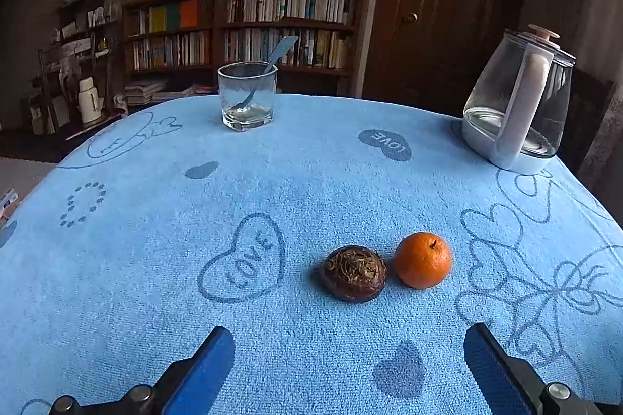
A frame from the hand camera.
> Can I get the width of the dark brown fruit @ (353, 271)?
Around 1.6in across.
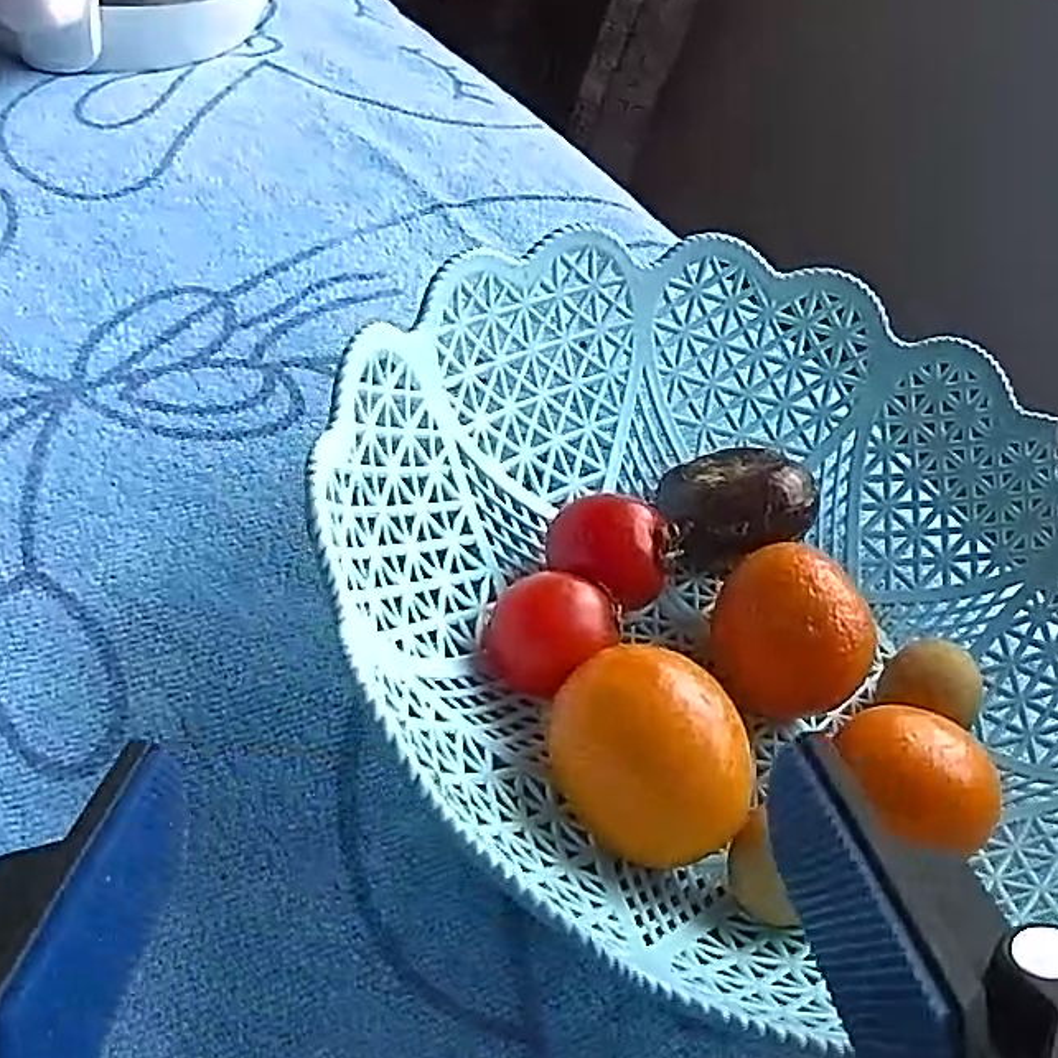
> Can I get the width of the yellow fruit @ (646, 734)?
Around 1.4in across.
